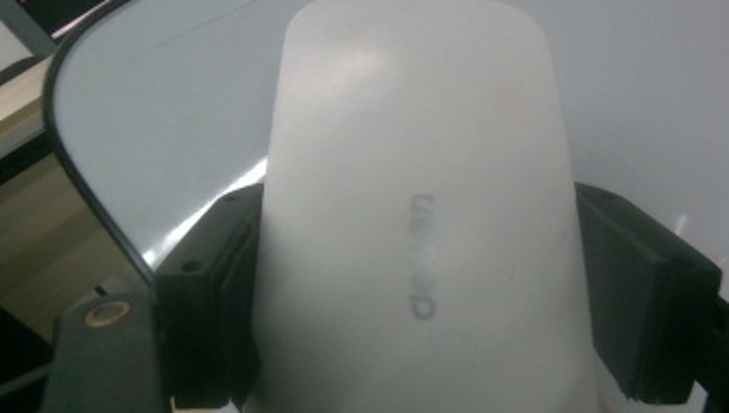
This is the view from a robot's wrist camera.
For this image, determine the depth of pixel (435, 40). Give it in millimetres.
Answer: 96 mm
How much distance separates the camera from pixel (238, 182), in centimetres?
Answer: 13.8 cm
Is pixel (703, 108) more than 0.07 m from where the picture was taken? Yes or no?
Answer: Yes
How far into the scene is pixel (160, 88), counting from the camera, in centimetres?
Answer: 13.6 cm
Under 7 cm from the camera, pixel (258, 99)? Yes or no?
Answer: No
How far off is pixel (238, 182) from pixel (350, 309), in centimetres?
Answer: 6.8 cm
